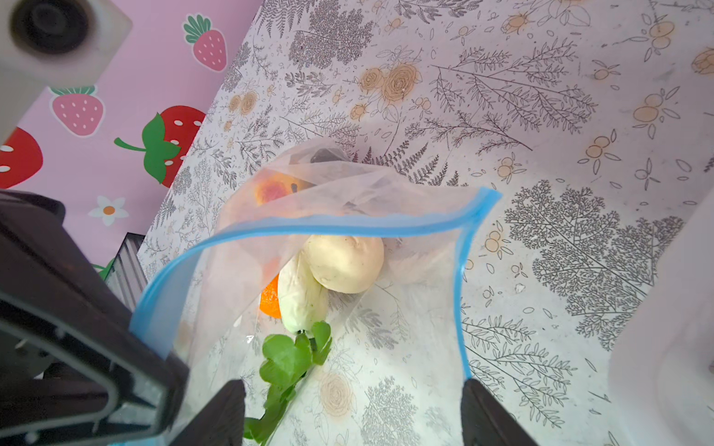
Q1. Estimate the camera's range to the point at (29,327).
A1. Its depth is about 7.8 cm.

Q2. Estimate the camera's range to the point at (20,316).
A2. Its depth is about 7.8 cm.

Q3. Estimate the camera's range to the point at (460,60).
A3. Its depth is about 31.0 cm.

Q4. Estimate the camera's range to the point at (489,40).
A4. Its depth is about 29.8 cm.

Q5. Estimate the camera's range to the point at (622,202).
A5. Its depth is about 21.8 cm.

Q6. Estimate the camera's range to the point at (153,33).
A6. Its depth is about 52.5 cm.

